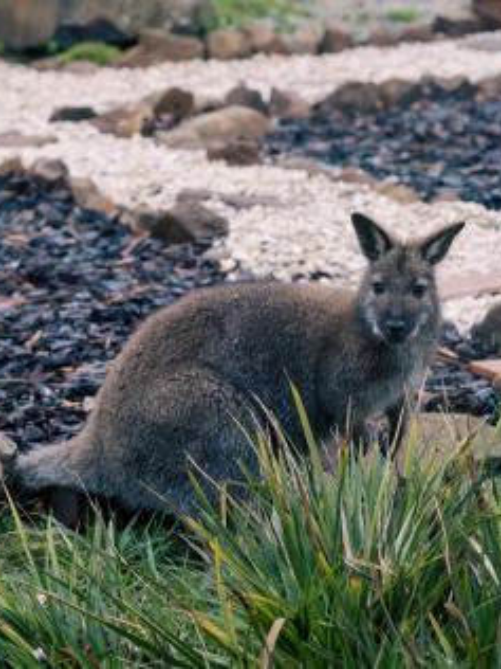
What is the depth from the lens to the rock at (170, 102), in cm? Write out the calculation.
Edge pixels: (151, 105), (195, 105)
Actual size parallel to the image plane ≈ 36.3 cm
Size in pixels = 195 - 151 = 44 px
Focal length ≈ 1480 px
Distance = focal length × actual size / size in pixels = 1480 × 36.3 / 44 = 1221.0 cm
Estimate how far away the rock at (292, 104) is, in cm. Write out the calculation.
Edge pixels: (269, 100), (311, 110)
Actual size parallel to the image plane ≈ 36.2 cm
Size in pixels = √((311 - 269)² + (110 - 100)²) = 43 px
Distance = focal length × actual size / size in pixels = 1480 × 36.2 / 43 = 1246.0 cm
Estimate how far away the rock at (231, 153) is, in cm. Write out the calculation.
Edge pixels: (206, 152), (261, 152)
Actual size parallel to the image plane ≈ 39.7 cm
Size in pixels = 261 - 206 = 55 px
Distance = focal length × actual size / size in pixels = 1480 × 39.7 / 55 = 1068.3 cm
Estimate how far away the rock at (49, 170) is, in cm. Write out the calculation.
Edge pixels: (29, 171), (69, 171)
Actual size parallel to the image plane ≈ 26.5 cm
Size in pixels = 69 - 29 = 40 px
Distance = focal length × actual size / size in pixels = 1480 × 26.5 / 40 = 980.5 cm
